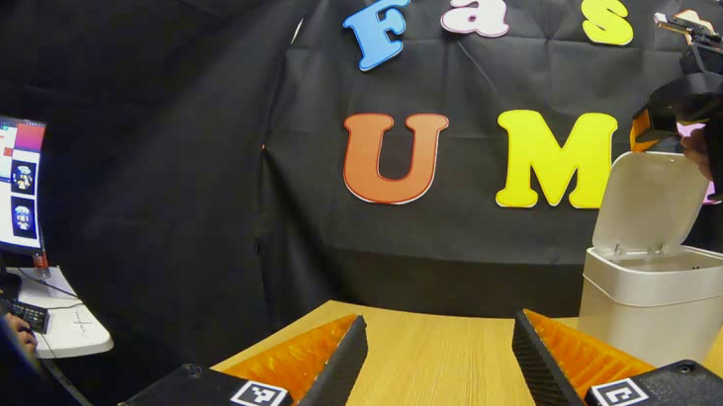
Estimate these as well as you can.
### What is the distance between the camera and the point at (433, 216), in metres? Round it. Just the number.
0.80

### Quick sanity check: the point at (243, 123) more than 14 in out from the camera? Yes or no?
Yes.

